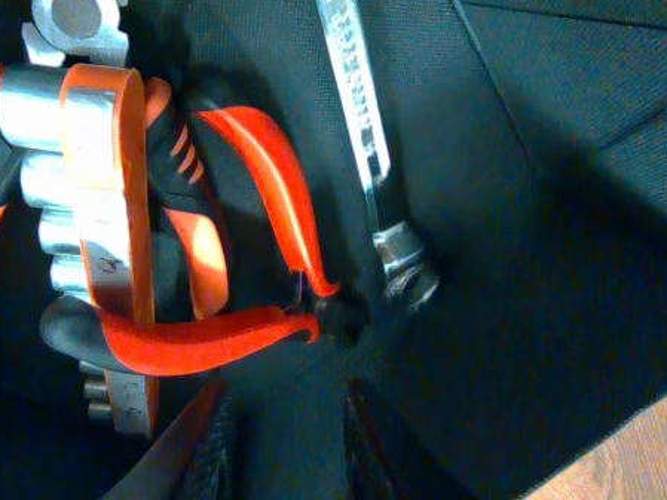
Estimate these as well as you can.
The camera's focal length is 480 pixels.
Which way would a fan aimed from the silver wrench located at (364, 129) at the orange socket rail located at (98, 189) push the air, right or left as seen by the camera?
left
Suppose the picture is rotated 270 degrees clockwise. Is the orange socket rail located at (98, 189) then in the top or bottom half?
bottom
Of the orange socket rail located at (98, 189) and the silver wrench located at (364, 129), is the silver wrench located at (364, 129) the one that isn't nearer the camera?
yes
